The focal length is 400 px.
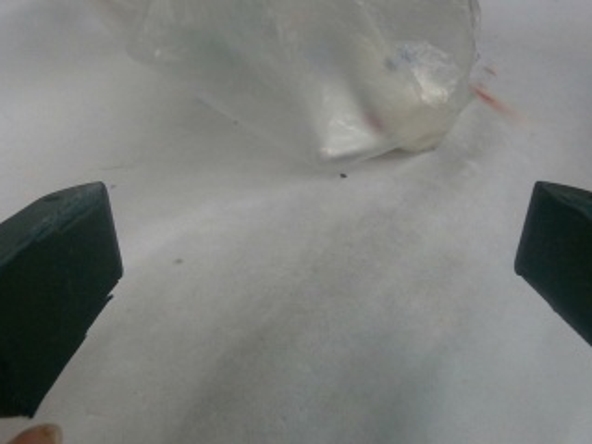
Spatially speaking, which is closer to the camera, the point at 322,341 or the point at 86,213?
the point at 86,213

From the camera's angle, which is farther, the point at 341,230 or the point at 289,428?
the point at 341,230

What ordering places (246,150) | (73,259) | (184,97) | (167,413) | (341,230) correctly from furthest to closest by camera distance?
1. (184,97)
2. (246,150)
3. (341,230)
4. (167,413)
5. (73,259)

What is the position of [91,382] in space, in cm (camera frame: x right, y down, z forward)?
(-5.7, 4.5, 11.2)

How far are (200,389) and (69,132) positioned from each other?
0.435ft

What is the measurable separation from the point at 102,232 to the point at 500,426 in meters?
0.116

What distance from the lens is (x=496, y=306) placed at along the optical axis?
0.138 metres

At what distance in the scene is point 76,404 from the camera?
10.7cm

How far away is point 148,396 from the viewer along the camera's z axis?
0.362 feet

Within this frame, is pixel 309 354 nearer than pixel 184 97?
Yes

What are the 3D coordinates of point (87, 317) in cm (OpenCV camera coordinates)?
(-3.8, 1.7, 7.3)

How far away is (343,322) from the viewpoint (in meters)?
0.130

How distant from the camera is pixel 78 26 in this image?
0.772 ft

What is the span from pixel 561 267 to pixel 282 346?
7.9cm

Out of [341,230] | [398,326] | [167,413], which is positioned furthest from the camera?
[341,230]

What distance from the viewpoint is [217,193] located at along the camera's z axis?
16.0 cm

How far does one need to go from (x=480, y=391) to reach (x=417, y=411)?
0.021 m

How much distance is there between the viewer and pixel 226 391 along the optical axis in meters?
0.113

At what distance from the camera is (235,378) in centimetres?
11.6

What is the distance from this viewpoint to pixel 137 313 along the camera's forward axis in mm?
126

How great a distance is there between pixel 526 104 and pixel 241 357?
197mm

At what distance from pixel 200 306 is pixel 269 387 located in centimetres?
3.4

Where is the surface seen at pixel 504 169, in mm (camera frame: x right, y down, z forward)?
(94, -24, 180)
